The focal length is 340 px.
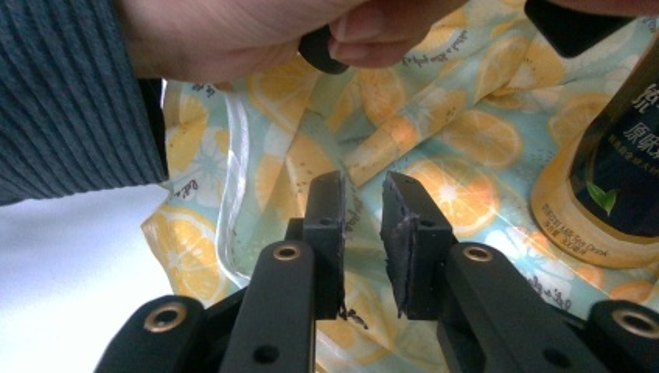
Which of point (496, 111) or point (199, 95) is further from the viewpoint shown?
point (496, 111)

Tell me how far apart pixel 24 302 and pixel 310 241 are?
0.605 feet

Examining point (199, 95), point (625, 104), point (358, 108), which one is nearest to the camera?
point (625, 104)

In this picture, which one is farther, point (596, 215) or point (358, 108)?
point (358, 108)

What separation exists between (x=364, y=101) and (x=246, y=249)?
0.117 metres

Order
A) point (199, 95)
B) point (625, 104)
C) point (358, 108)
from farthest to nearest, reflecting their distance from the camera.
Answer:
point (358, 108)
point (199, 95)
point (625, 104)

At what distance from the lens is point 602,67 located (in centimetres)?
17.8

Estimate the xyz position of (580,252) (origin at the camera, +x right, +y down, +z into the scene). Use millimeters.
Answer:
(114, 30, 151)

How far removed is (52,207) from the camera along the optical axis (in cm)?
20.6

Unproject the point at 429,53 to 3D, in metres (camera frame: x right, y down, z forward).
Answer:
(0.065, -0.086, 0.216)

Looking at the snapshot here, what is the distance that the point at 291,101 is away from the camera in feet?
0.478

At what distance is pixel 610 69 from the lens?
6.99 inches

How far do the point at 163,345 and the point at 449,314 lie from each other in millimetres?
56

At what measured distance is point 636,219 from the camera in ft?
0.413

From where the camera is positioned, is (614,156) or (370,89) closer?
(614,156)

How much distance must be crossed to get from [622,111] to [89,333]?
24.3cm

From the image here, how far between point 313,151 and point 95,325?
0.135m

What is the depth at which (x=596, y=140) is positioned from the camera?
5.19 inches

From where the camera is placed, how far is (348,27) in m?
0.090

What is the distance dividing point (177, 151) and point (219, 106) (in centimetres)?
2.7

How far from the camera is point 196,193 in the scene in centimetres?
15.2

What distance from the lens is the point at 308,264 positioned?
0.069 m

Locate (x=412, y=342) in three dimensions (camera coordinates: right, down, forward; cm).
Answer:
(3.2, 6.0, 12.8)
